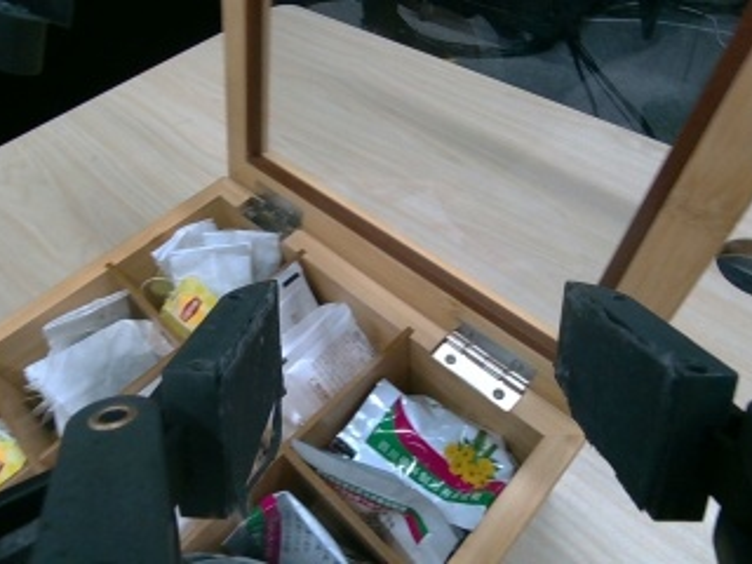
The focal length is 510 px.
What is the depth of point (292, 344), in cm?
23.3
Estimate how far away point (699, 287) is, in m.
0.31
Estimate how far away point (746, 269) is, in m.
0.32
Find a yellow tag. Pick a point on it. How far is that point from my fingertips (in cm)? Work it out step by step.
Where the fingertips would meet: pixel (415, 311), depth ≈ 11.2 cm
Yellow tag: pixel (191, 301), depth ≈ 25.2 cm
Ahead = object depth - fingertip depth = 25.2 - 11.2 = 14.0 cm
Right of the fingertips ≈ -9.9 cm
Down from the fingertips ≈ 0.4 cm
Distance = sqrt(ahead^2 + right^2 + down^2) = sqrt(14.0^2 + (-9.9)^2 + 0.4^2) = 17.2 cm
